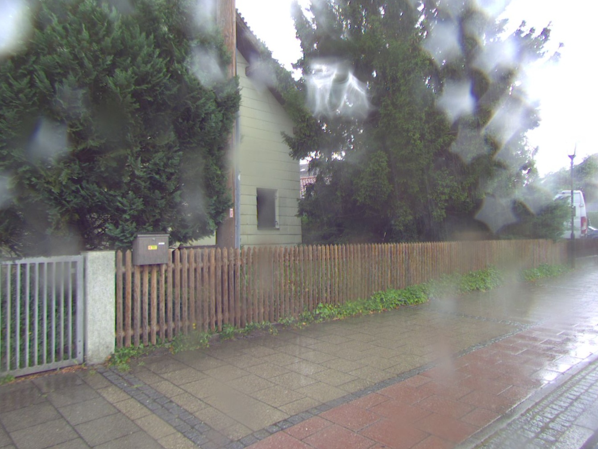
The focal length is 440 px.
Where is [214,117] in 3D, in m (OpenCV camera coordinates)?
(-0.98, -1.21, 5.10)

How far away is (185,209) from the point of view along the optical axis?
18.1 ft

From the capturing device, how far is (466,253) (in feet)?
33.1

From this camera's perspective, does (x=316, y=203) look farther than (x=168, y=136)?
Yes

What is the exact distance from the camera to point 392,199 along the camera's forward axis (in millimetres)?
9749

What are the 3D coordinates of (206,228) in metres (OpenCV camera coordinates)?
(-1.18, 0.05, 5.57)

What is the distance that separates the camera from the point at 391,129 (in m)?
9.49

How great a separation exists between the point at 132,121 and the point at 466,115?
314 inches

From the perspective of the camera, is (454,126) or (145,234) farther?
(454,126)

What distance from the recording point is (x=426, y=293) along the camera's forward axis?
28.0ft

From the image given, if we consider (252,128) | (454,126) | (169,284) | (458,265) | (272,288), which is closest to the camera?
(169,284)

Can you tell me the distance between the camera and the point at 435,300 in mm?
8590

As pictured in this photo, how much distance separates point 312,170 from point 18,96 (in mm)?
9405

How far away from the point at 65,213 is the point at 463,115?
8575 mm

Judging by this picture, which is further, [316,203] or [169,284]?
[316,203]

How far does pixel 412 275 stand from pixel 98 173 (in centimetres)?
598

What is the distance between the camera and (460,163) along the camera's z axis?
10190mm

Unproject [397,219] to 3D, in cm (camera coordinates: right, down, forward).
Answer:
(210, -11, 979)

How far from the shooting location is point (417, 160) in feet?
30.1

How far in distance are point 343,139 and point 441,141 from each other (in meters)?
2.33

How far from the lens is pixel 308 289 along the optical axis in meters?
7.46

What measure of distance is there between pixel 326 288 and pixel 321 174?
5.84 meters

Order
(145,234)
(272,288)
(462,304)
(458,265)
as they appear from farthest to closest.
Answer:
(458,265) → (462,304) → (272,288) → (145,234)
